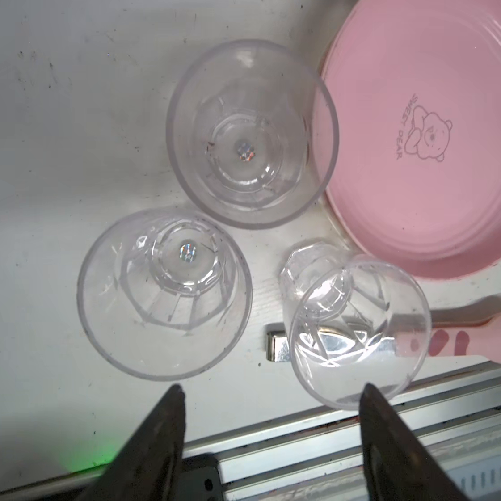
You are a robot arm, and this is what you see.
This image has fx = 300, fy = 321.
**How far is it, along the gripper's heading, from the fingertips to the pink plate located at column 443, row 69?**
183mm

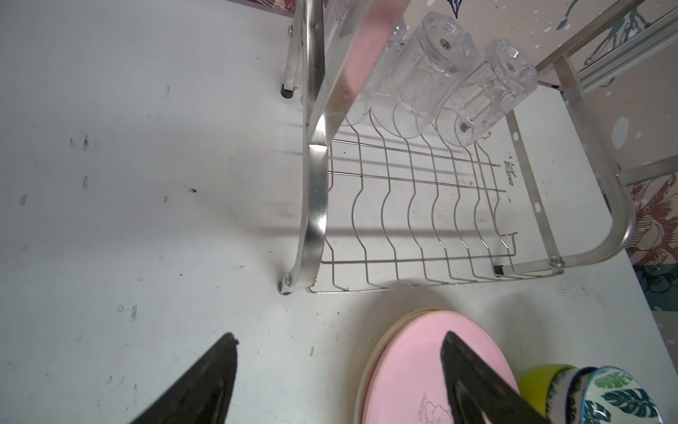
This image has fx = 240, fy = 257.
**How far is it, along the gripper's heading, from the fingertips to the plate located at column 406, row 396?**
68mm

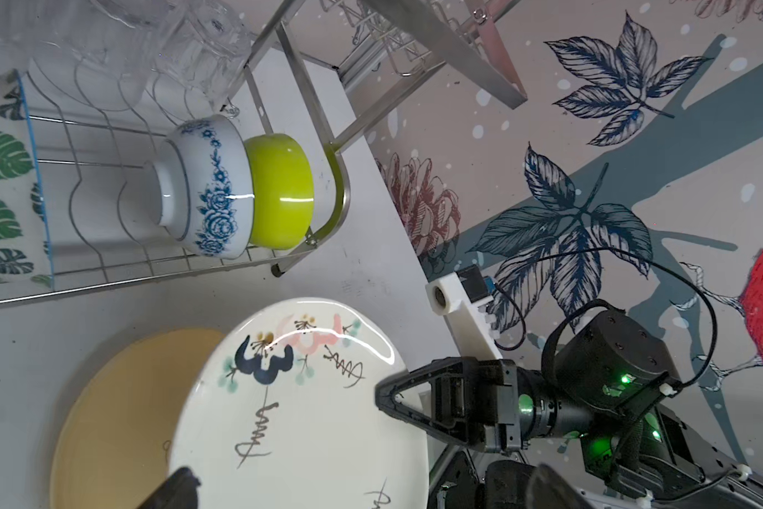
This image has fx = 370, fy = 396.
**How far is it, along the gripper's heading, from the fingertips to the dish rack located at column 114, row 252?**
254mm

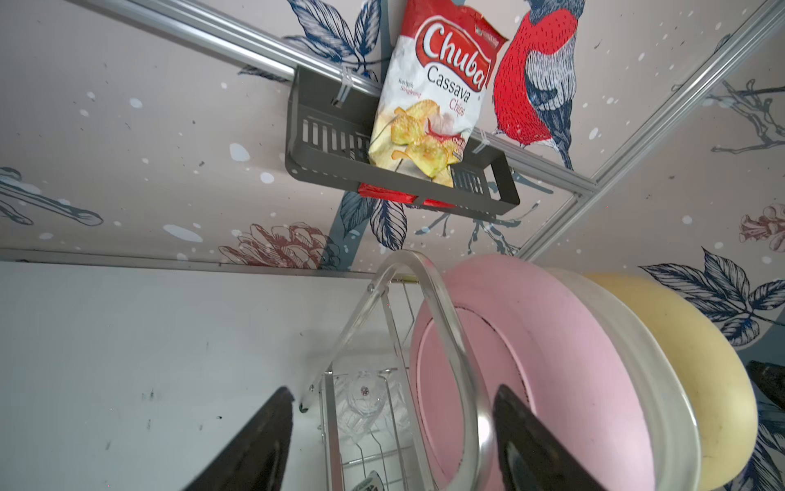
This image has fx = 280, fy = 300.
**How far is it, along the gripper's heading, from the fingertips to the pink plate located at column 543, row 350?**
49mm

